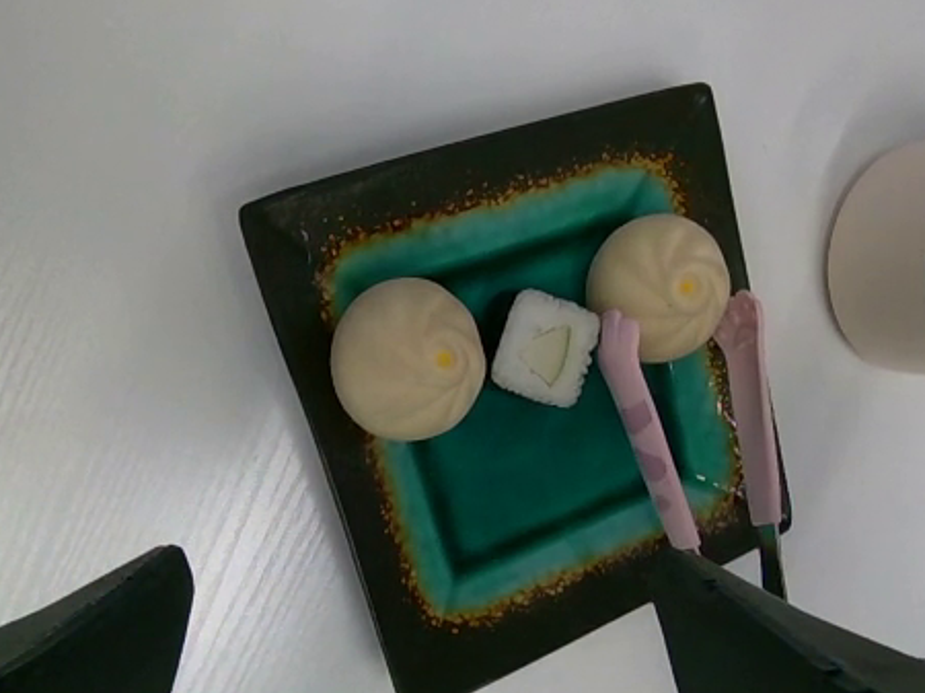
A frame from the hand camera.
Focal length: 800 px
The dough ball seen at (658, 288) less wide than 10 centimetres?
1: No
2: Yes
2
I'd like the distance from the camera to the dough ball seen at (658, 288).
1: 66 centimetres
2: 31 centimetres
2
Estimate how far from the lens the tray seen at (438, 675) is.
1: 32 centimetres
2: 18 centimetres
3: 10 centimetres
4: 58 centimetres
1
